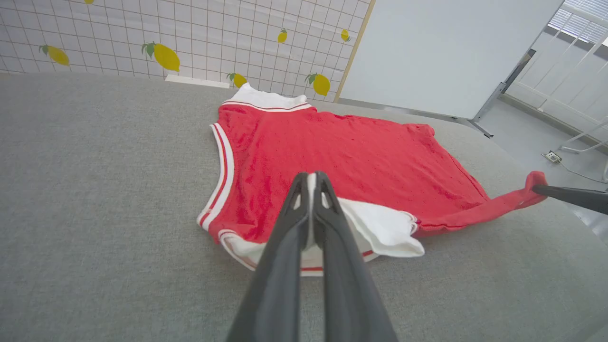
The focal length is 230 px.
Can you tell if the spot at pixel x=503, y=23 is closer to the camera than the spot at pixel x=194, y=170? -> no
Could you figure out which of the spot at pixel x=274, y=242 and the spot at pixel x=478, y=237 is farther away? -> the spot at pixel x=478, y=237
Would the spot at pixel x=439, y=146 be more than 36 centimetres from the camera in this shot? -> yes
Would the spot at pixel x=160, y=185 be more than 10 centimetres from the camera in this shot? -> yes
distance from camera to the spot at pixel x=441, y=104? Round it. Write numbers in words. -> one hundred forty-eight centimetres
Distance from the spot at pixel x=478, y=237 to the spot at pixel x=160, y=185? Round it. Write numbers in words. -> forty centimetres
